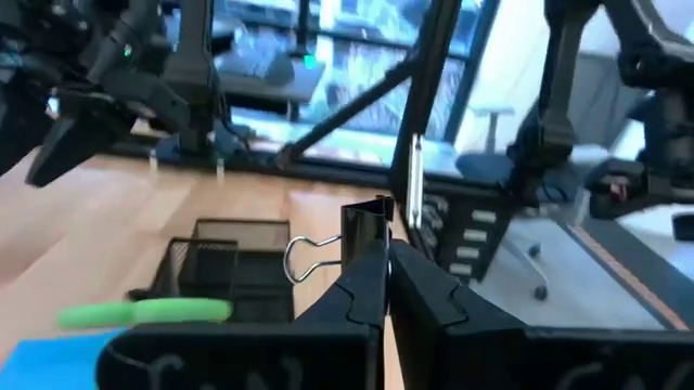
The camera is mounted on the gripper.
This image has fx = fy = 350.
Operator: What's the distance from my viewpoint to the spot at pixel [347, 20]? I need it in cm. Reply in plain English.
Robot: The range from the camera to the spot at pixel [347, 20] is 288.6 centimeters.
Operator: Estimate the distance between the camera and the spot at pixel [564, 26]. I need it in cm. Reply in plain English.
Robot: The z-distance from the camera to the spot at pixel [564, 26] is 53.5 centimeters.
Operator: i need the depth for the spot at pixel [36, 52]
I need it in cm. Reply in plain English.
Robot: From where the picture was taken, the spot at pixel [36, 52] is about 27.6 centimeters away.
